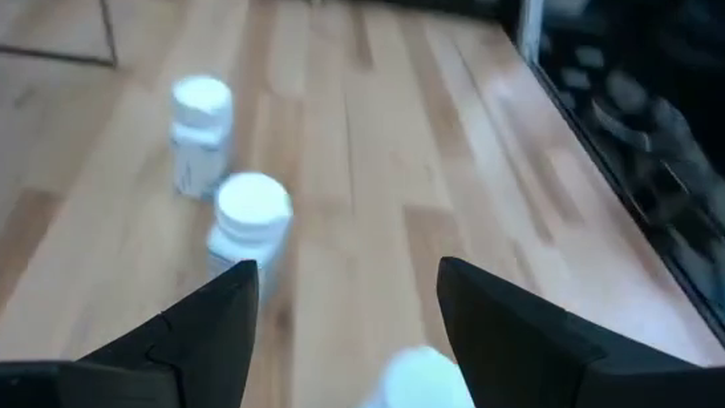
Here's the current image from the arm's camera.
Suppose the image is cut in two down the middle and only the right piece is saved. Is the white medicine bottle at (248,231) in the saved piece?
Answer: no
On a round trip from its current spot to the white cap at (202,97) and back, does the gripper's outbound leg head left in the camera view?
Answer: yes
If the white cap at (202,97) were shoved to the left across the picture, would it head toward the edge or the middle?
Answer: the edge
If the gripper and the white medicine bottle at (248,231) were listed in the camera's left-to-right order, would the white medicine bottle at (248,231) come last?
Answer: no
